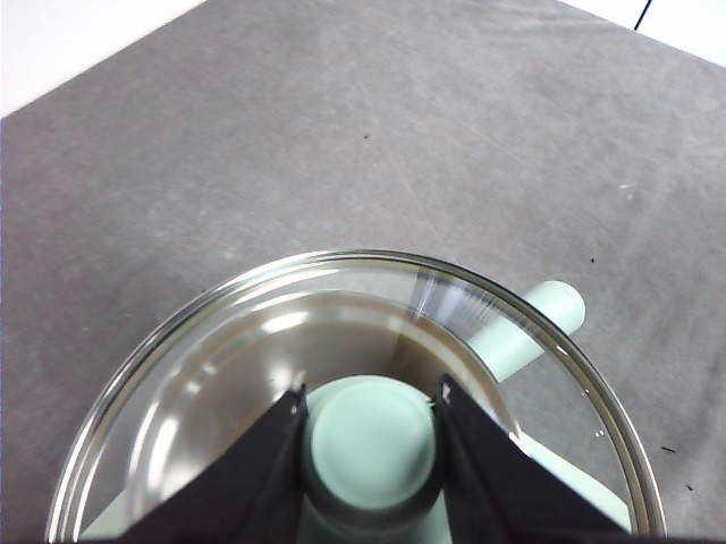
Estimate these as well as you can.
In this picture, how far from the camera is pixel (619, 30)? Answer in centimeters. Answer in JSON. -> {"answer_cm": 64.2}
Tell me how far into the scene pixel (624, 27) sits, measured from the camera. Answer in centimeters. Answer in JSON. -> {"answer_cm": 64.6}
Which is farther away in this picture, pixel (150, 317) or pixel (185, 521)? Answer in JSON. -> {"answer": "pixel (150, 317)"}
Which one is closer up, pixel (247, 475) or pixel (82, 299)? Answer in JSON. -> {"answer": "pixel (247, 475)"}
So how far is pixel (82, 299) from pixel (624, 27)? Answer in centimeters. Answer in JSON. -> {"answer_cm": 67.6}
